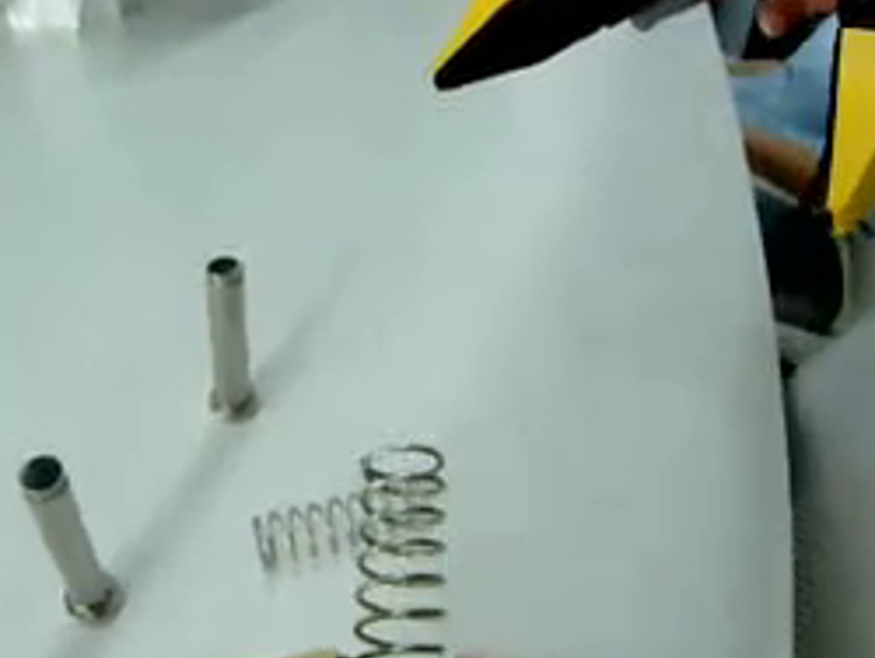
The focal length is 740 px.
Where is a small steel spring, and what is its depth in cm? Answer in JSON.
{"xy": [299, 530], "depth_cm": 22.3}
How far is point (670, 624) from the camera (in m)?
0.21
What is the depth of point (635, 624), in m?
0.20
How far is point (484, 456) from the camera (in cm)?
25.3
